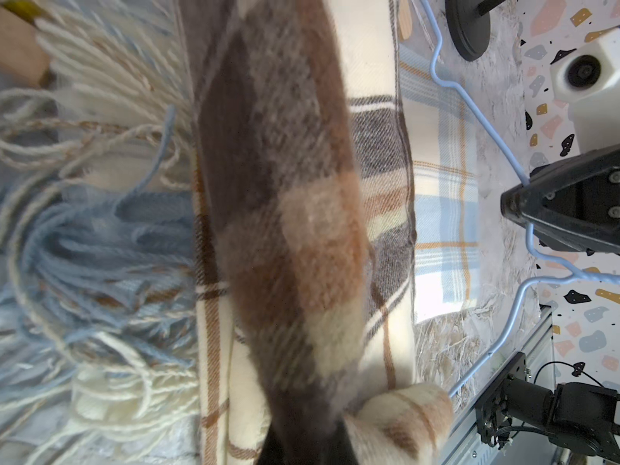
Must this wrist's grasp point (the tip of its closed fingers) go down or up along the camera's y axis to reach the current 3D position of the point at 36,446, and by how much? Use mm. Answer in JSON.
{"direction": "down", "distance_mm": 55}

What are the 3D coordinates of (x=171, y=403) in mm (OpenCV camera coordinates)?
(-94, 109, 173)

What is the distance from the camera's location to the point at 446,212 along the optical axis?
1.134ft

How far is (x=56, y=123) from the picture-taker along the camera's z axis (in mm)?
144

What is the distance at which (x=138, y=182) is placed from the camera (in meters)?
0.163

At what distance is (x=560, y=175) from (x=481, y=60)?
38.7 centimetres

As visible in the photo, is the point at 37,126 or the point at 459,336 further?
the point at 459,336

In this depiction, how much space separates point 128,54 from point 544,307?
892mm

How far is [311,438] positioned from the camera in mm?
64

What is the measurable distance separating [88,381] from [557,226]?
30.3 cm

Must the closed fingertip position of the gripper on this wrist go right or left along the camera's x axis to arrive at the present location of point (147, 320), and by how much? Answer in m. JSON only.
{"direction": "left", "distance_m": 0.103}

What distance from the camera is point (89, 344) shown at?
15.0 cm

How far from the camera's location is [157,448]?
0.551 ft

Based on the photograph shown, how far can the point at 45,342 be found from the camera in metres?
0.140

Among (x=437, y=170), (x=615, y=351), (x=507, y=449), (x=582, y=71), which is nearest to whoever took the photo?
(x=582, y=71)

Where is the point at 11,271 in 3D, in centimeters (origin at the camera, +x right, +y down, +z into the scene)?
(-15.5, 1.9, 13.4)

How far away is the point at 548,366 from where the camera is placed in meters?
0.630

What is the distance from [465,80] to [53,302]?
0.535 meters

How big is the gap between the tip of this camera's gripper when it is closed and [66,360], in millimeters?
148

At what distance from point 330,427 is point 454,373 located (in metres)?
0.415

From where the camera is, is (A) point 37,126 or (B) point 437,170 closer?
(A) point 37,126

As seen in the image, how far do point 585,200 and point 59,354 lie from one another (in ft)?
1.114

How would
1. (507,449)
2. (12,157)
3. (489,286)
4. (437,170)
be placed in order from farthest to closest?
(507,449) > (489,286) > (437,170) > (12,157)

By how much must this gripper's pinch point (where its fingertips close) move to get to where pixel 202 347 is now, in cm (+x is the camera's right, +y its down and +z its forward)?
(-6.9, 1.6, 7.2)

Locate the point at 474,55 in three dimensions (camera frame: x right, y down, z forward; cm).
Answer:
(25.2, -25.2, 40.9)

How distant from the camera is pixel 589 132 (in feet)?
0.652

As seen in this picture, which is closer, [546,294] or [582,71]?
[582,71]
